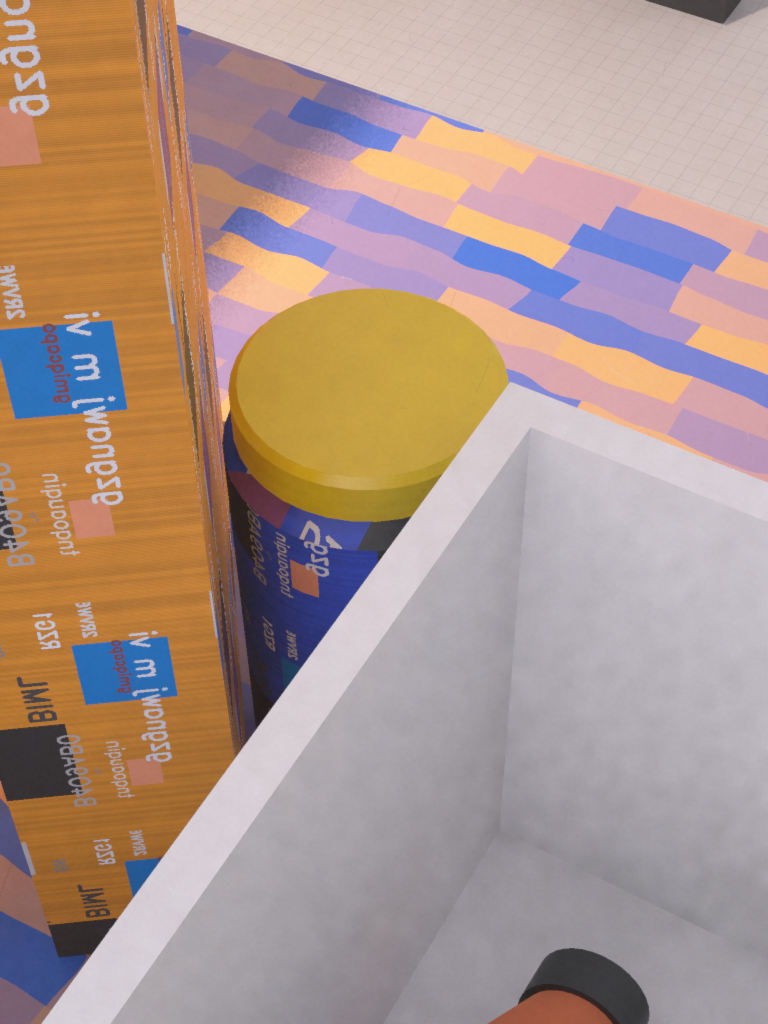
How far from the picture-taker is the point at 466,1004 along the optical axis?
469mm

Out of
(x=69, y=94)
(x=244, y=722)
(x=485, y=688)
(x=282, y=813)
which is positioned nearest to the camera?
(x=69, y=94)

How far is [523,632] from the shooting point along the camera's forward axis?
429 millimetres

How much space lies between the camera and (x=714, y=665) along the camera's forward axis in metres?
0.400

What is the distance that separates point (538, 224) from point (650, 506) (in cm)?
32.0

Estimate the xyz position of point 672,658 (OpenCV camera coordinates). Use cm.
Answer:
(6.6, 3.3, 40.6)

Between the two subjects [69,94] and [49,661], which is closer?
[69,94]

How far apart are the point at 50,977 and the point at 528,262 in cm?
31.8

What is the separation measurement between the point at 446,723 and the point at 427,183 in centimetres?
33.4

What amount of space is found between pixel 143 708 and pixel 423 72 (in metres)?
1.466

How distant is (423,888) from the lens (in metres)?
0.448

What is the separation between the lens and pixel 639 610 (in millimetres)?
400

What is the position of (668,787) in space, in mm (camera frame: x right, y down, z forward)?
(71, 69, 444)

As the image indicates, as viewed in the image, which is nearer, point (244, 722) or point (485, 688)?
point (485, 688)

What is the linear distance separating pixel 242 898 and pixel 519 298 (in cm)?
36.3

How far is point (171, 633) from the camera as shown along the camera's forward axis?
377 mm

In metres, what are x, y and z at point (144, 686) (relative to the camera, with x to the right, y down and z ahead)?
(-0.053, 0.038, 0.390)

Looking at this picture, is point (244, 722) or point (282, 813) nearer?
point (282, 813)

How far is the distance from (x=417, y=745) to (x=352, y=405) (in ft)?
0.261

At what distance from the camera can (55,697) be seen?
1.279 feet

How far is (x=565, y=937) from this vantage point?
18.96 inches

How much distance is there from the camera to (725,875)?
18.04 inches

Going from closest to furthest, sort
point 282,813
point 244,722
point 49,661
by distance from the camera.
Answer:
point 282,813 < point 49,661 < point 244,722
